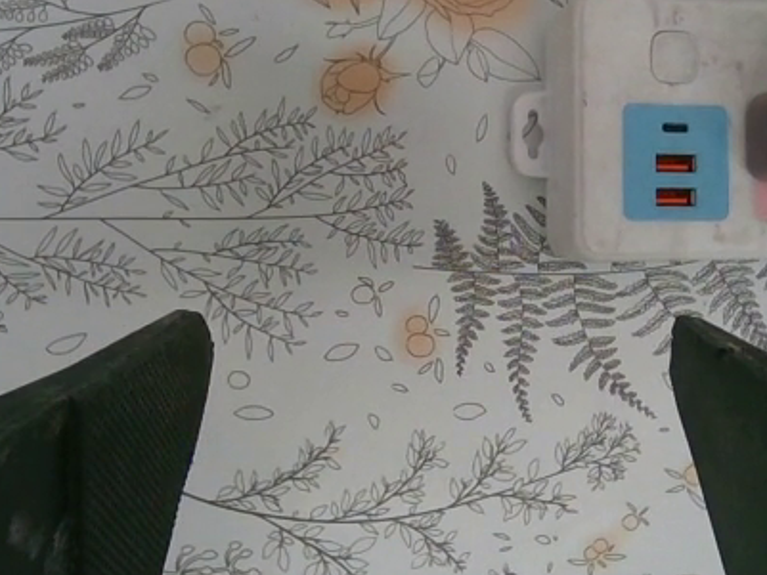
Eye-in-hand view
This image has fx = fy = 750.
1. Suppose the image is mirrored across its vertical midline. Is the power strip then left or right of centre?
left
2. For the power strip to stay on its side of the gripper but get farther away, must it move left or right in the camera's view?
right
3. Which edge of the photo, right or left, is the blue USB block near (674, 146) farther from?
left
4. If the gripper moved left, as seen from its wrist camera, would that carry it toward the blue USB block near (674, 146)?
no
